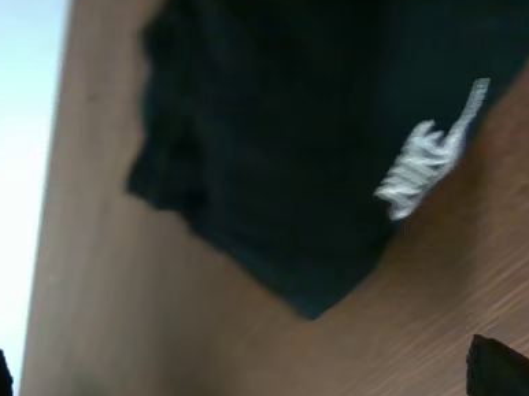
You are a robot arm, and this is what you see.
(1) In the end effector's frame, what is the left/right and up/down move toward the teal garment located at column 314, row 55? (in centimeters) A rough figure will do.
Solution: right by 3 cm, up by 6 cm
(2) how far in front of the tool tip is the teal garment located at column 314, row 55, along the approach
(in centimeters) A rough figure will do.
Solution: approximately 8 cm
